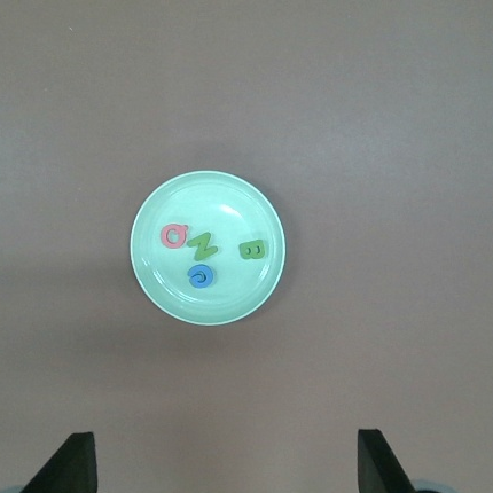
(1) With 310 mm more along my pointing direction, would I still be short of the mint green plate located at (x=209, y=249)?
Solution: yes
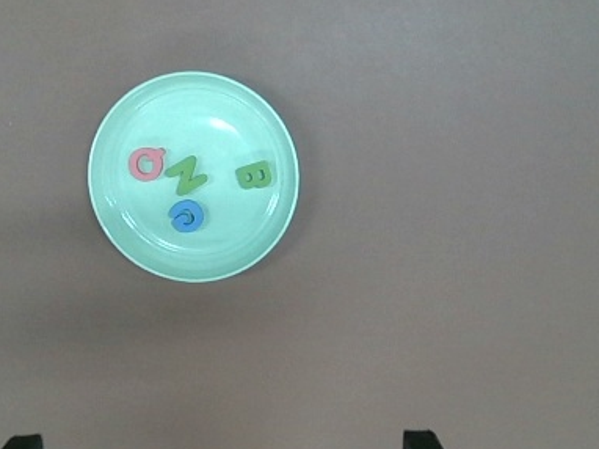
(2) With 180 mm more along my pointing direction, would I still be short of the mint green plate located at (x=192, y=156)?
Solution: yes
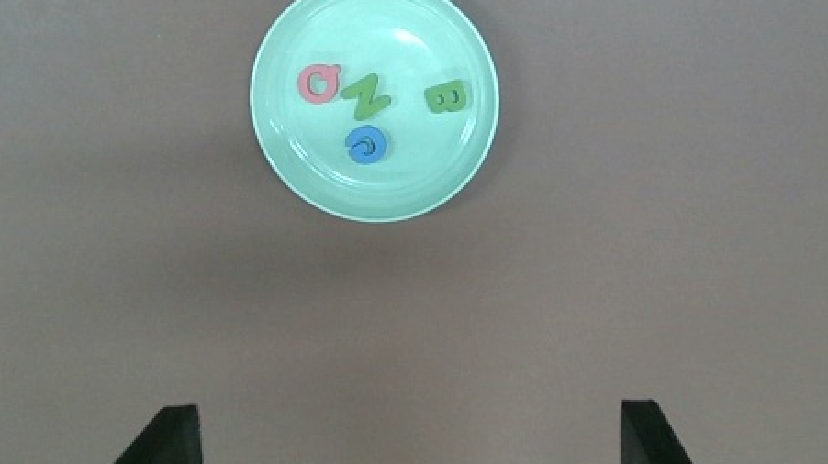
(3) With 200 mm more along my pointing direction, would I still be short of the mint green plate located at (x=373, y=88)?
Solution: yes
